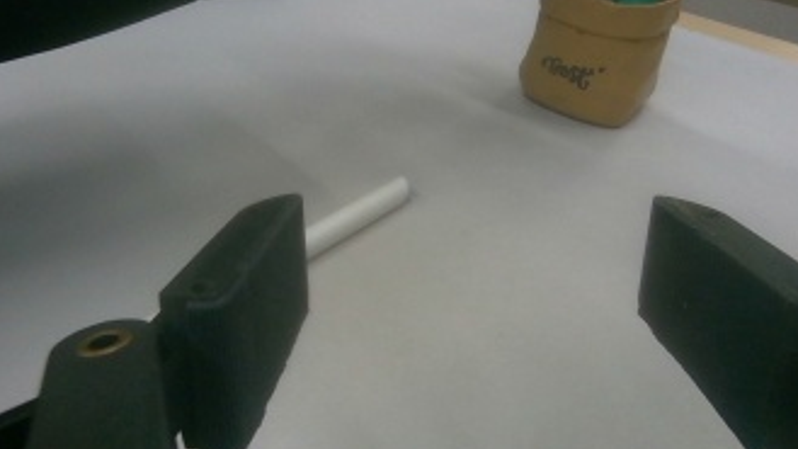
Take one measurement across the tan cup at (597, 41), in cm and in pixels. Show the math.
True size ≈ 7.0 cm
Opposite edges: (540, 23), (657, 61)
Size in the image = √((657 − 540)² + (61 − 23)²) = 123 px
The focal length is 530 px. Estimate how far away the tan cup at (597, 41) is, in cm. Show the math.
Distance = focal length × true size ÷ size in the image = 530 × 7.0 ÷ 123 = 30.2 cm
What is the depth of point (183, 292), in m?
0.066
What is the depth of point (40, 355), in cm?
19.6
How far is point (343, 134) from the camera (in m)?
0.313
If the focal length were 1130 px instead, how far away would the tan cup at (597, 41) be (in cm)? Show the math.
Distance = focal length × true size ÷ size in the image = 1130 × 7.0 ÷ 123 = 64.3 cm
